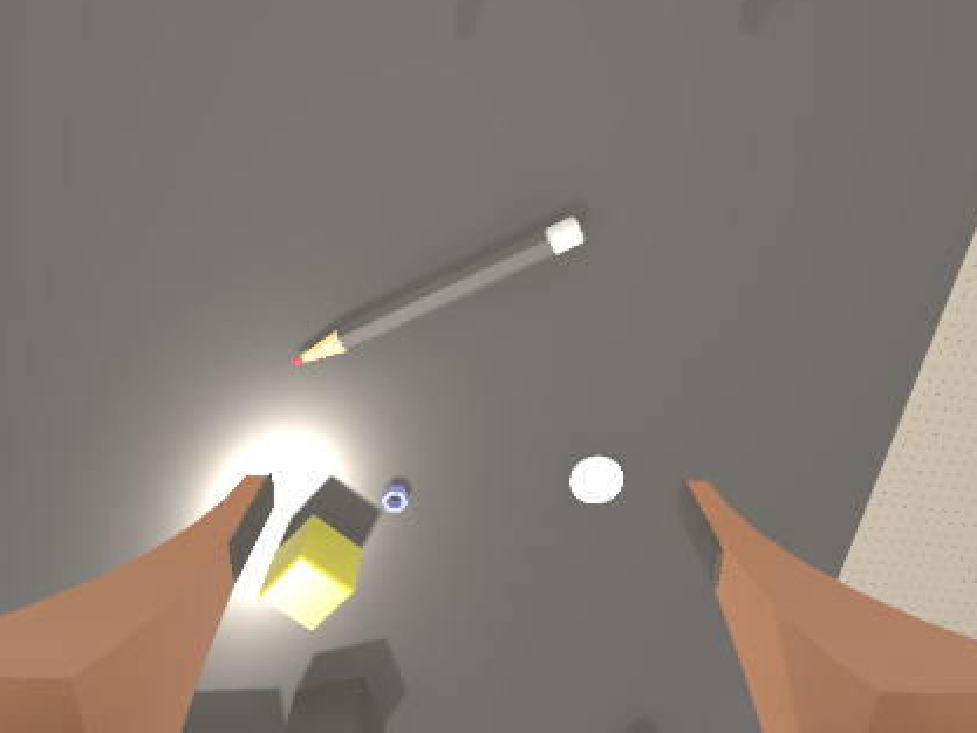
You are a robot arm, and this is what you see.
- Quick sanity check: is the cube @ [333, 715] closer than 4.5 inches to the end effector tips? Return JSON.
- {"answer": false}
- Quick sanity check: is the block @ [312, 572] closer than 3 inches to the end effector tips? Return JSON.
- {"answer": false}
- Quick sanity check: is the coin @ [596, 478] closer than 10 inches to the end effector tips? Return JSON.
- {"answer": true}
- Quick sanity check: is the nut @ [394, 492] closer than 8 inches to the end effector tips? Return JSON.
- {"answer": true}
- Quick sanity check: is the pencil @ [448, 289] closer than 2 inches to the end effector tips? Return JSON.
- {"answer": false}
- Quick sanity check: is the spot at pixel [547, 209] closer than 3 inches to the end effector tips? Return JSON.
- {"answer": false}
